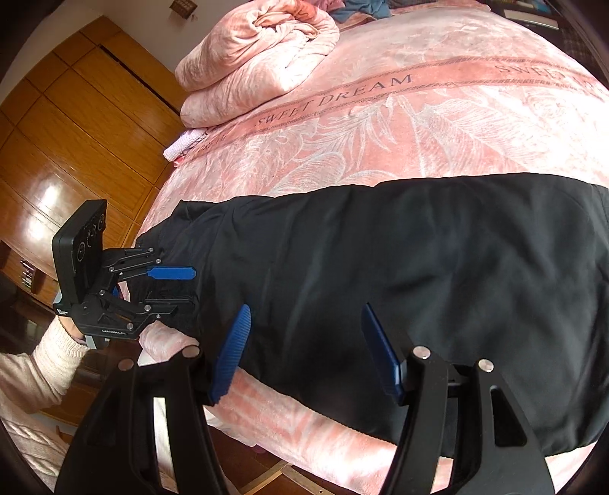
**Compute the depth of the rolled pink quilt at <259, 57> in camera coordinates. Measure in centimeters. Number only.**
54.3

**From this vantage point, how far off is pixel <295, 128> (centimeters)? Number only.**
41.4

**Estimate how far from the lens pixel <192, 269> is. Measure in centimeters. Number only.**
24.6

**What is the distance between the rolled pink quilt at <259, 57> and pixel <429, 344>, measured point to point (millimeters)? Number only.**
823

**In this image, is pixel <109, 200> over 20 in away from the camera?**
yes

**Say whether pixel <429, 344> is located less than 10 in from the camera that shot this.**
yes

